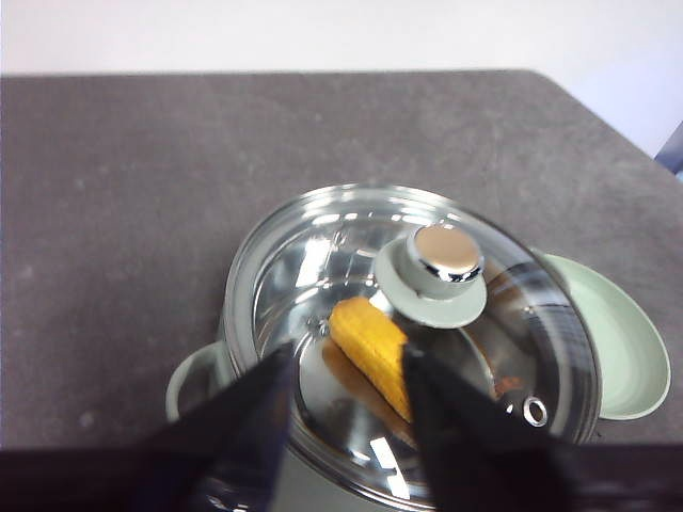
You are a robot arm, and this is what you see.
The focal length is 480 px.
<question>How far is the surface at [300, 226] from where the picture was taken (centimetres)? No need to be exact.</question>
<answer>About 35 cm</answer>
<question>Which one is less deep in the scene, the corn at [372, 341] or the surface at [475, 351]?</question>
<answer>The corn at [372, 341]</answer>
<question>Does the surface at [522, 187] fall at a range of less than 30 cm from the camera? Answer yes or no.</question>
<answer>No</answer>
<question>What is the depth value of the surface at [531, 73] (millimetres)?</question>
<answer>About 1041 mm</answer>
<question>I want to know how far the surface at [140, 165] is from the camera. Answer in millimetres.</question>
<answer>About 552 mm</answer>
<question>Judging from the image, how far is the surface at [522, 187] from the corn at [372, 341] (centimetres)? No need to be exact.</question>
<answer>About 46 cm</answer>
